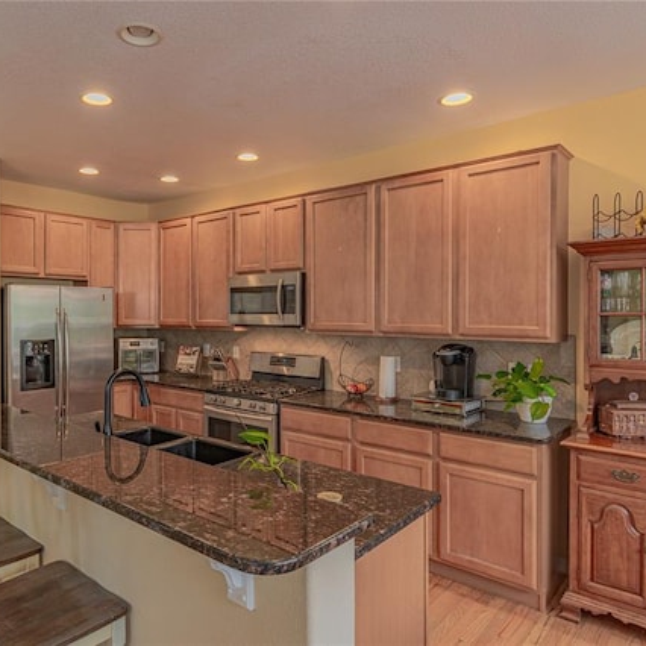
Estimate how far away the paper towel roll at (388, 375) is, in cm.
368.6
